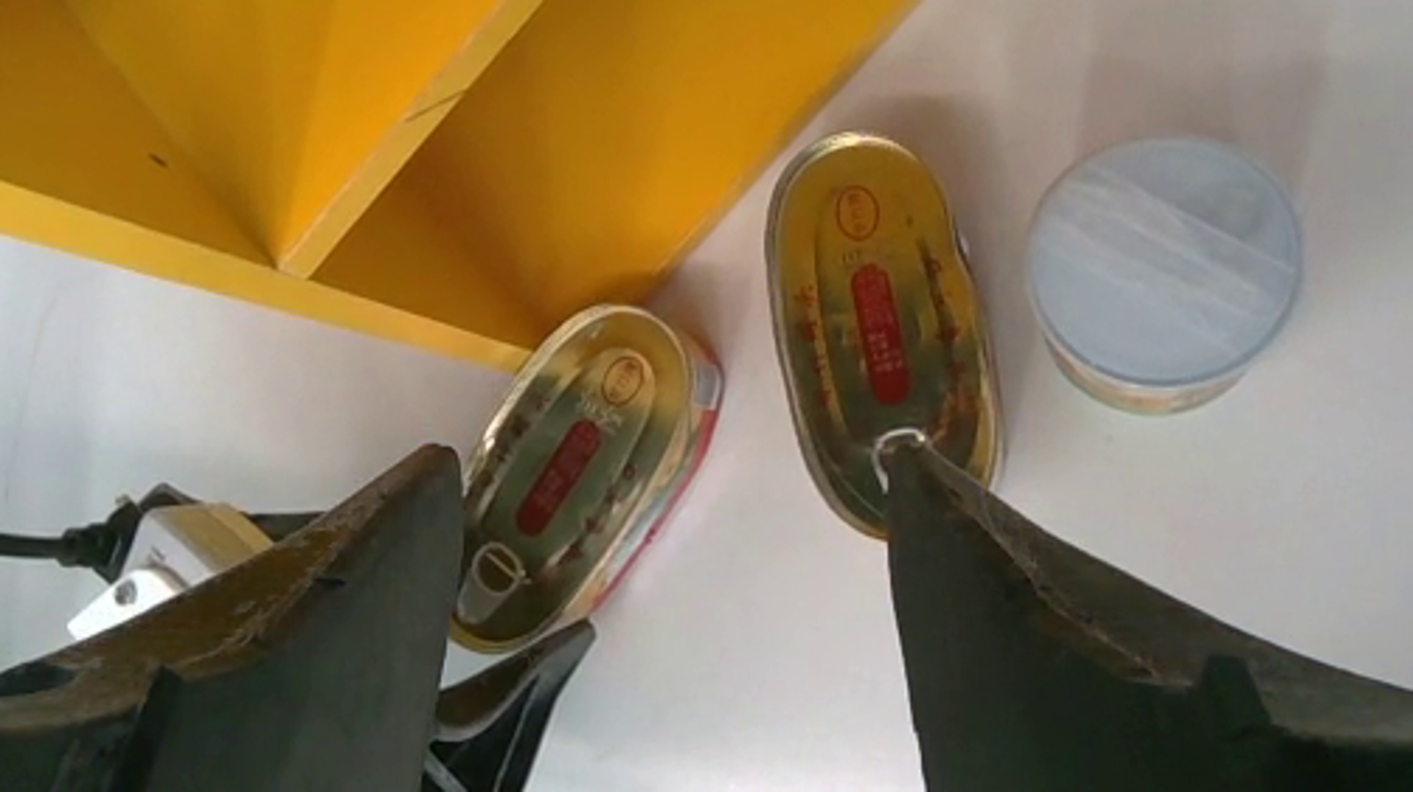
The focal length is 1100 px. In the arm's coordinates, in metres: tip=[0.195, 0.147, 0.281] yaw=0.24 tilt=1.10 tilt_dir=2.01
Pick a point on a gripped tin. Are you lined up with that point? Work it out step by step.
Gripped tin: at (883, 344)
Where the gripper would land if it went straight down: (937, 502)
Gap right in the image ≈ -0.011 m
Gap up in the image ≈ 0.054 m
Image right, in the arm's axes = (cos(yaw), sin(yaw)) = (cos(0.24), sin(0.24)) = (0.971, 0.238)
Image up, in the arm's axes = (-sin(yaw), cos(yaw)) = (-0.238, 0.971)
Move = gap right × image right + gap up × image up = -0.011 × (0.971, 0.238) + 0.054 × (-0.238, 0.971) = (-0.024, 0.050) m
New position = tip + move = (0.195, 0.147) + (-0.024, 0.050) = (0.171, 0.197) m
Distance to move = √((-0.024)² + 0.050²) = 0.055 m
Lined up (within 0.02 m)? 0.055 ≥ 0.02, so no
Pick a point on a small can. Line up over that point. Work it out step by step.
Small can: at (591, 453)
Where the gripper would land if it went straight down: (937, 502)
Gap right in the image ≈ -0.124 m
Gap up in the image ≈ 0.019 m
Image right, in the arm's axes = (cos(yaw), sin(yaw)) = (cos(0.24), sin(0.24)) = (0.971, 0.238)
Image up, in the arm's axes = (-sin(yaw), cos(yaw)) = (-0.238, 0.971)
Move = gap right × image right + gap up × image up = -0.124 × (0.971, 0.238) + 0.019 × (-0.238, 0.971) = (-0.125, -0.011) m
New position = tip + move = (0.195, 0.147) + (-0.125, -0.011) = (0.070, 0.136) m
Distance to move = √((-0.125)² + (-0.011)²) = 0.125 m
Lined up before the move (within 0.02 m)? 0.125 ≥ 0.02, so no
